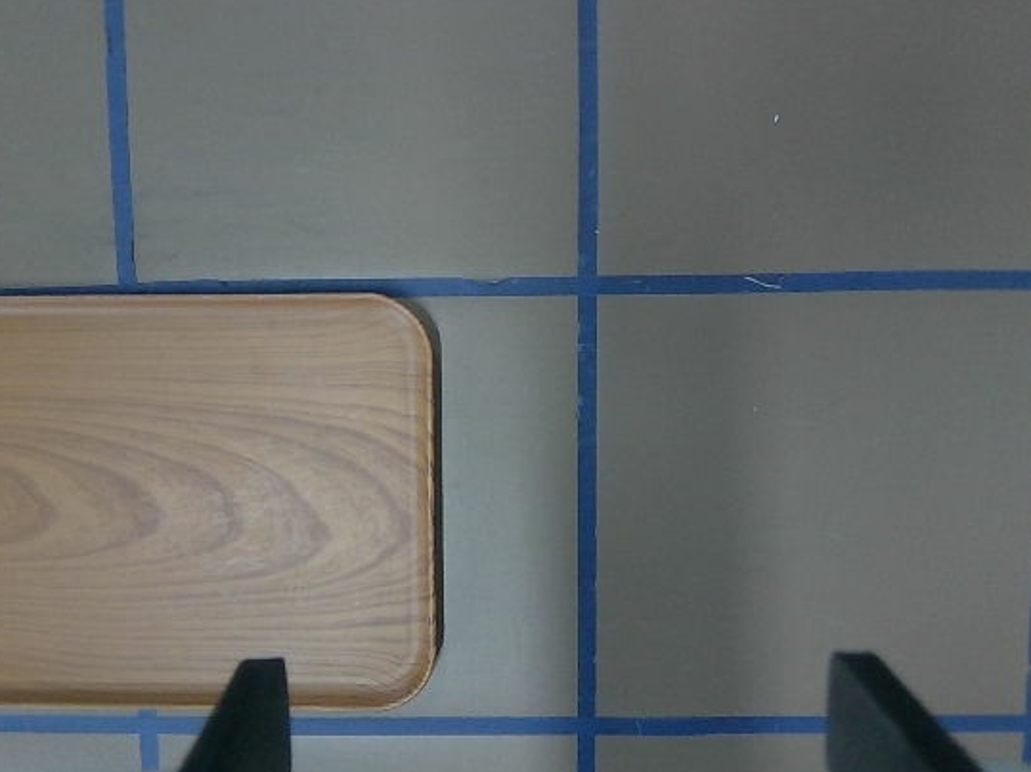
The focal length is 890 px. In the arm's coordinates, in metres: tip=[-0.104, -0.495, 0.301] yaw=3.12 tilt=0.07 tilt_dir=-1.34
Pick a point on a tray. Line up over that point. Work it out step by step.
Tray: pixel (155, 501)
Going straight down, the gripper lands at: (522, 442)
Offset right in the picture: about -0.198 m
Offset up in the picture: about -0.030 m
Picture right, in the arm's axes = (cos(yaw), sin(yaw)) = (cos(3.12), sin(3.12)) = (-1.000, 0.022)
Picture up, in the arm's axes = (-sin(yaw), cos(yaw)) = (-0.022, -1.000)
Move = offset right * picture right + offset up * picture up = -0.198 * (-1.000, 0.022) + (-0.030) * (-0.022, -1.000) = (0.199, 0.026) m
New position = tip + move = (-0.104, -0.495) + (0.199, 0.026) = (0.095, -0.469) m
Length of the move = sqrt(0.199^2 + 0.026^2) = 0.201 m
Lined up before moving (within 0.02 m)? 0.201 >= 0.02, so no
